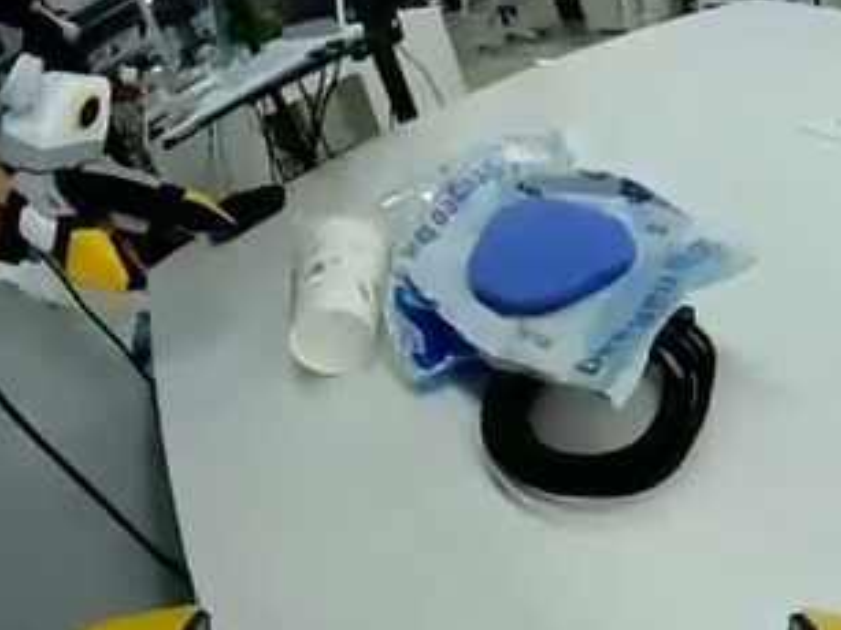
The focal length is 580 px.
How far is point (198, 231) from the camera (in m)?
0.39
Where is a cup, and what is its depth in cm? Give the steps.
Pixel: (338, 275)
Edge pixels: (293, 291), (380, 300)
Size in pixels = √((380 - 293)² + (300 - 291)²) = 87 px
Real size ≈ 5.3 cm
Depth = focal length · real size / size in pixels = 580 · 5.3 / 87 = 35.3 cm
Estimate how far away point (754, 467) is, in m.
0.23
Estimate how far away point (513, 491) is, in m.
0.25
